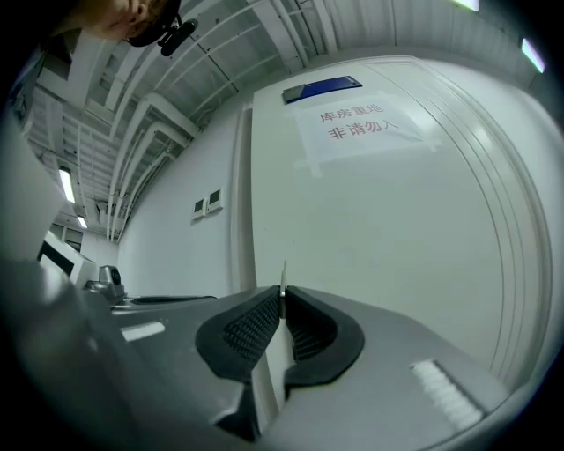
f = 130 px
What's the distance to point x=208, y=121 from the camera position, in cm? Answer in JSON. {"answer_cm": 79.6}
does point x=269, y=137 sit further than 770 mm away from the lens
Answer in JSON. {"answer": false}
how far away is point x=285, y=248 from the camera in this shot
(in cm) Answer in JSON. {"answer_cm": 24.3}
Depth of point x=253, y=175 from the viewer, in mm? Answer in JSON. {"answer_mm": 320}
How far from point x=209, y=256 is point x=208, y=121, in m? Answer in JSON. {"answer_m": 1.021}
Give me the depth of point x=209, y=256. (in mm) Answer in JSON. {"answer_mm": 411}
